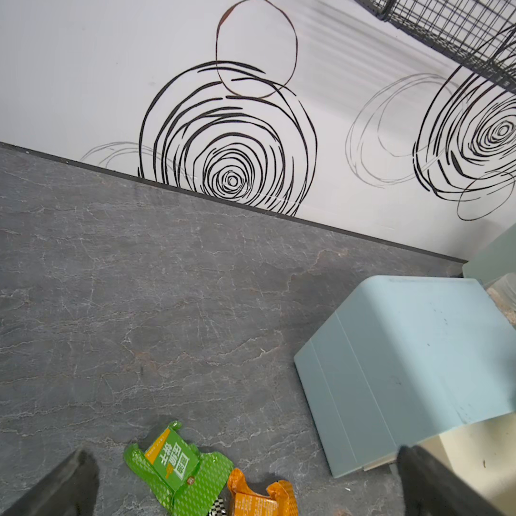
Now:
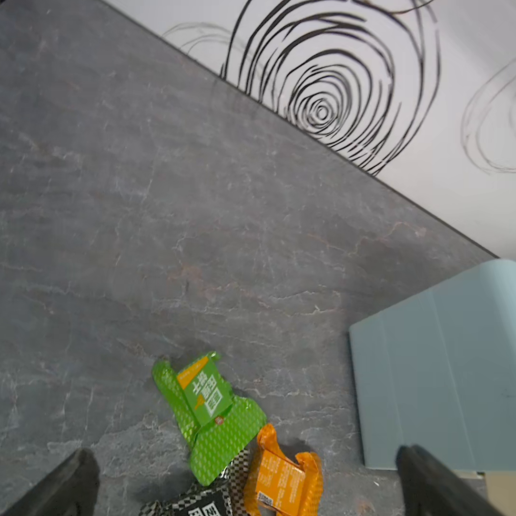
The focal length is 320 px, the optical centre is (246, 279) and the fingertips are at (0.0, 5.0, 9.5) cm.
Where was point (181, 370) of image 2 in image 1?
[148, 447]
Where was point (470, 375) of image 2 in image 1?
[375, 374]
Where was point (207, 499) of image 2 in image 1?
out of view
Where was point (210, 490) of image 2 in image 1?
out of view
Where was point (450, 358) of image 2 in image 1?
[361, 364]
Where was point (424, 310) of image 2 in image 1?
[336, 330]
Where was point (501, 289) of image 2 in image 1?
[376, 301]
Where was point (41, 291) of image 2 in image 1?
[11, 420]
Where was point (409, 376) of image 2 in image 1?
[340, 388]
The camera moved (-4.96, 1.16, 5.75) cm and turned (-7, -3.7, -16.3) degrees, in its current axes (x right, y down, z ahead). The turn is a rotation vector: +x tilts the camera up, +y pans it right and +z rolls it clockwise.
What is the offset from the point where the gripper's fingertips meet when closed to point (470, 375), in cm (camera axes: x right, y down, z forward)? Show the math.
Match in image 1: (375, 374)
Lens distortion: small
Without the rotation = (375, 374) rotated by (7, 3.7, 16.3) degrees = (368, 370)
Disparity in x = 368 - 470 = -102 px
Pixels from centre = 368 - 246 = 122 px
Depth = (focal length · move right - pixels from centre · move ahead) / disparity = (320 · (-4.96) - 122 · 5.75) / (-102) = (-1587.2 - 701.5) / (-102) = -2288.7 / (-102) = 22.4 cm
Right of the camera ≈ 15.6 cm
Down from the camera ≈ 6.4 cm
Offset = (right, down, depth) - fingertips = (15.6, 6.4, 22.4) - (0.0, 5.0, 9.5) = (15.6, 1.4, 12.9) cm
Between the fingers? no
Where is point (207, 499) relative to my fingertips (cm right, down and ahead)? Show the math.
Match in image 1: out of view, so can't triangulate
Depth by eye ≈ 21.7 cm
Right of the camera ≈ -2.7 cm
Down from the camera ≈ 14.0 cm
Offset = (right, down, depth) - fingertips = (-2.7, 14.0, 21.7) - (0.0, 5.0, 9.5) = (-2.7, 9.0, 12.2) cm
Between the fingers? no
